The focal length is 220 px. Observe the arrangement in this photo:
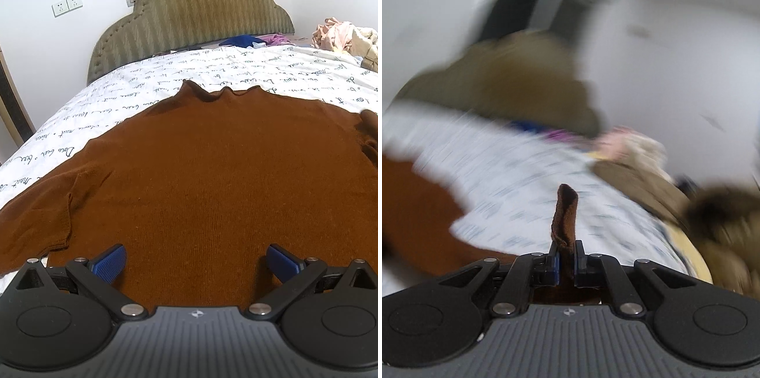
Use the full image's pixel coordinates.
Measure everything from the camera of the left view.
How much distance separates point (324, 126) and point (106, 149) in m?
0.327

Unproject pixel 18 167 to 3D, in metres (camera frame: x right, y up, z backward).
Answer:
(-0.329, 0.043, -0.322)

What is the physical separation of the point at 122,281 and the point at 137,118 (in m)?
0.291

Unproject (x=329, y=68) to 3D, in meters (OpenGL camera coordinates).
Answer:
(0.407, 0.358, -0.467)

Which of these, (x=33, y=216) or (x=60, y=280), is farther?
(x=33, y=216)

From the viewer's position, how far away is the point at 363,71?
1.355 ft

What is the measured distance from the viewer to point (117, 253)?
0.126 metres

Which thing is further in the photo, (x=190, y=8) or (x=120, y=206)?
(x=190, y=8)

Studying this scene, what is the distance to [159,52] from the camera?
119.4cm

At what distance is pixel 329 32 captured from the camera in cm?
73.5

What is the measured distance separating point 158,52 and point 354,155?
1345mm

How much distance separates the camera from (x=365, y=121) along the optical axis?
244 millimetres

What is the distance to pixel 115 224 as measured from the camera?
0.659ft

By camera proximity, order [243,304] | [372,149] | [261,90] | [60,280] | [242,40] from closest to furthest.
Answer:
[60,280] < [243,304] < [372,149] < [261,90] < [242,40]

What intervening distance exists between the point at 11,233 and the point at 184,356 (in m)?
0.277

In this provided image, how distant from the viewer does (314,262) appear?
8.7 centimetres

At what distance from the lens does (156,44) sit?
1.157 metres
